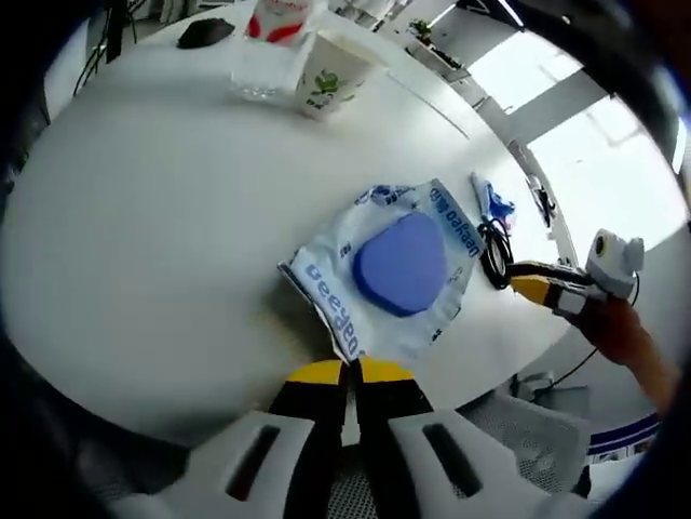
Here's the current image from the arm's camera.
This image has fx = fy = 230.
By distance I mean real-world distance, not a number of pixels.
direct distance point (x=381, y=80)–point (x=344, y=235): 37.4 cm
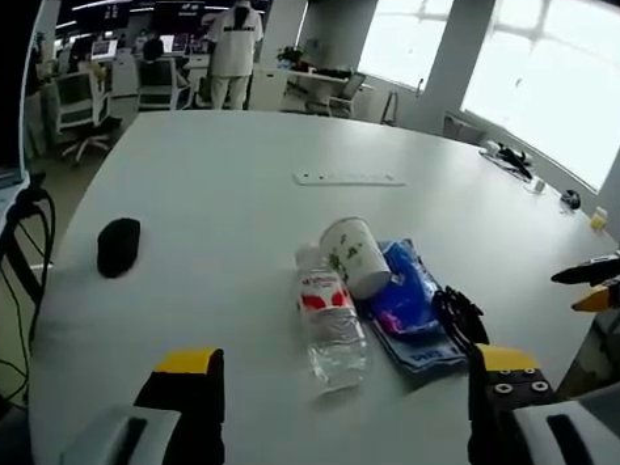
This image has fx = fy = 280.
direct distance point (x=581, y=172)–point (x=552, y=208): 136.3 cm
